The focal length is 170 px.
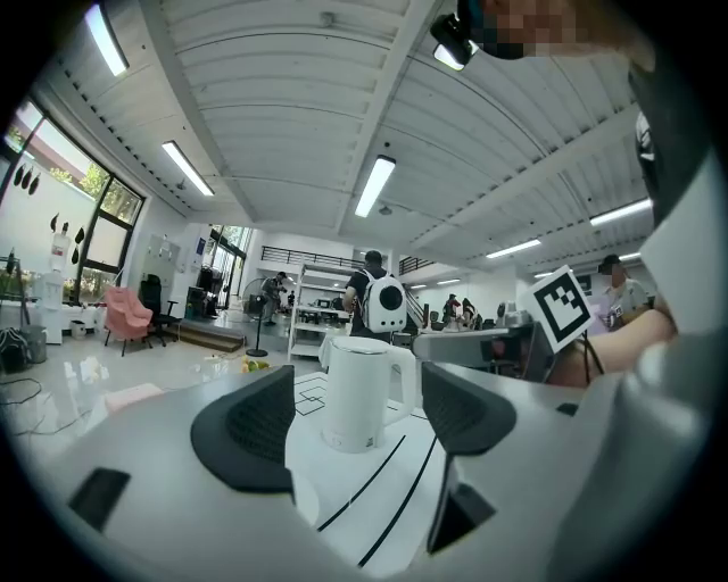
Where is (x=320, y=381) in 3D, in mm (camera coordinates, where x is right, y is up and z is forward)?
(-174, -399, 654)

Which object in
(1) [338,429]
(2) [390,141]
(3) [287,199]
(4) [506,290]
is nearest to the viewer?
(1) [338,429]

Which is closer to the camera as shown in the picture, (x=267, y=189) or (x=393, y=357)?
(x=393, y=357)

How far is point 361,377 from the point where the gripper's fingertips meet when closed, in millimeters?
236

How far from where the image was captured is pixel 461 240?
3.563m

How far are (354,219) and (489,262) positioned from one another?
4125 millimetres

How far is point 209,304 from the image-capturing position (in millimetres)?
3959

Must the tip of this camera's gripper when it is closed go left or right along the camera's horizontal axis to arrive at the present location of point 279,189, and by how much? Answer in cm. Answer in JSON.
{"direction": "left", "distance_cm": 136.9}

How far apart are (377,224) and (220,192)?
318.2 centimetres

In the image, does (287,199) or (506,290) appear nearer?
(287,199)

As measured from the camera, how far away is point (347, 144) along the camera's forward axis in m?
1.600

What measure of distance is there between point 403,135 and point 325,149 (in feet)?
2.917

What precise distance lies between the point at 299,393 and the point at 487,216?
349.1cm

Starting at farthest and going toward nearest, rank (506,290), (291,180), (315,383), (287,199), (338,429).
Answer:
1. (506,290)
2. (287,199)
3. (291,180)
4. (315,383)
5. (338,429)

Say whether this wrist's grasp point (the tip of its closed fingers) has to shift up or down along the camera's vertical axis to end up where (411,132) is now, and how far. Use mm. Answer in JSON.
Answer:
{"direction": "up", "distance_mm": 1620}

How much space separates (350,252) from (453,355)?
5.654 meters

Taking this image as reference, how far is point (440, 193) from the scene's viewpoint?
2.240m

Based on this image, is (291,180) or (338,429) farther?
(291,180)

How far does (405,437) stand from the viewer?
0.349 meters

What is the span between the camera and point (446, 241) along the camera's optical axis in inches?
147.25

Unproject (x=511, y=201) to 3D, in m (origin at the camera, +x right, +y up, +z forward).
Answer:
(2.279, 1.293, 1.968)

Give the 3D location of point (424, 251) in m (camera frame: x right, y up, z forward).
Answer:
(1.649, 0.906, 4.297)

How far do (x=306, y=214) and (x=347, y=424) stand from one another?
3.579 metres

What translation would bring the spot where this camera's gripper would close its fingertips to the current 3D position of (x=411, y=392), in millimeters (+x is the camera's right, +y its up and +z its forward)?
(95, -169, 206)

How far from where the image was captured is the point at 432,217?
280.8 cm

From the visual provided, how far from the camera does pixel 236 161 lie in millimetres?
1766

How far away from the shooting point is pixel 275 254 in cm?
520.3
